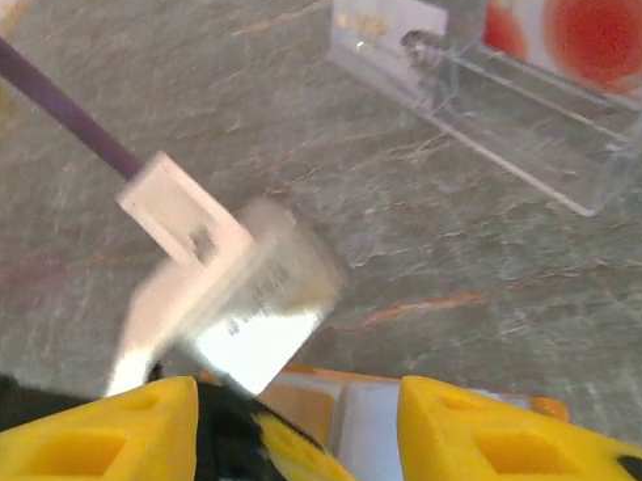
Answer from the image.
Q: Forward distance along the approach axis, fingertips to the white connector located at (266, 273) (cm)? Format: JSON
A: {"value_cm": 3.5}
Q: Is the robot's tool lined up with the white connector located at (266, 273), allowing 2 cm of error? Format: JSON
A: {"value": true}
